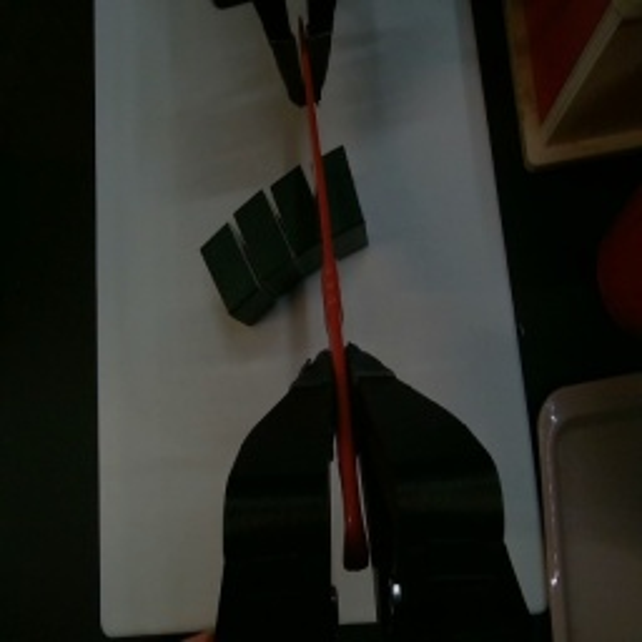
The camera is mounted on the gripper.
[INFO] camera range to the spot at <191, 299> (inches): 11
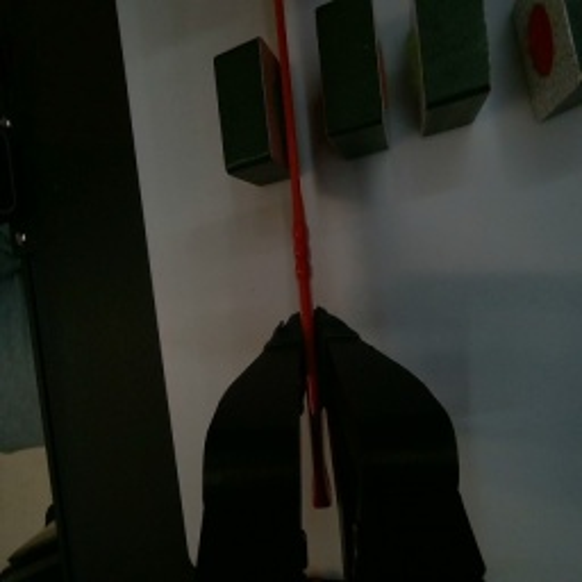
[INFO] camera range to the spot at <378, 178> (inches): 6
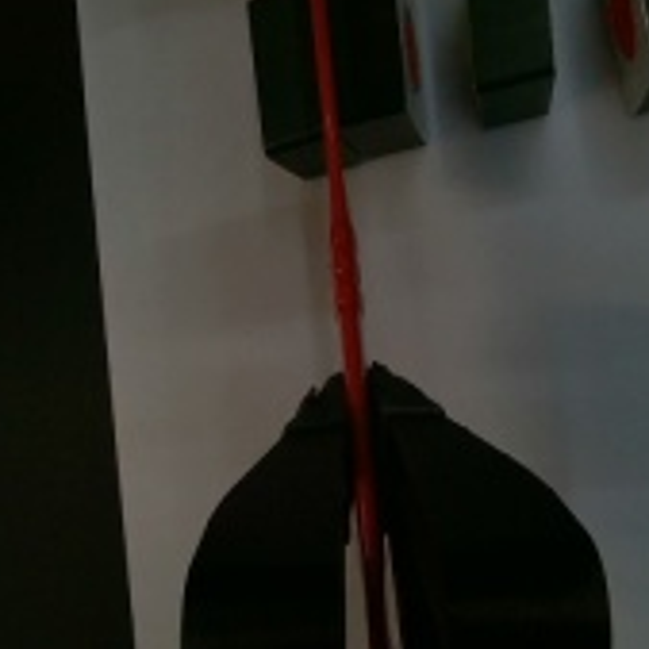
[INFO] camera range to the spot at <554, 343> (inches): 7
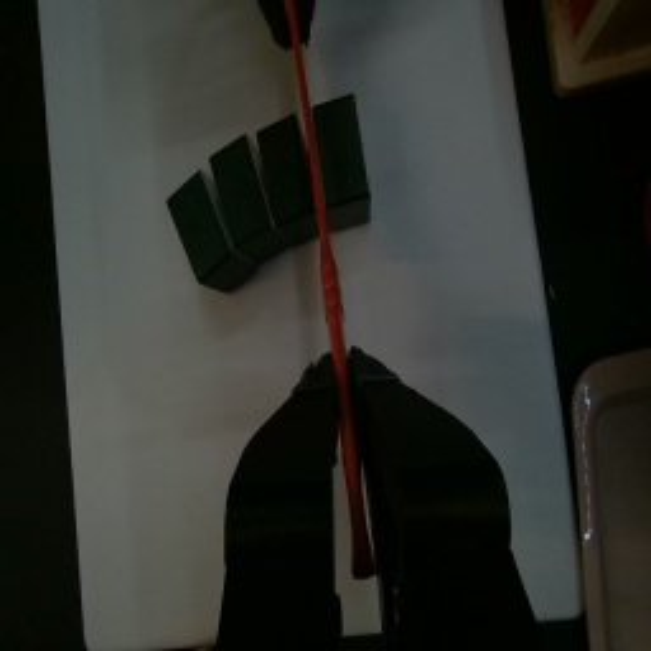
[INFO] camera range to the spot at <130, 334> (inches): 9
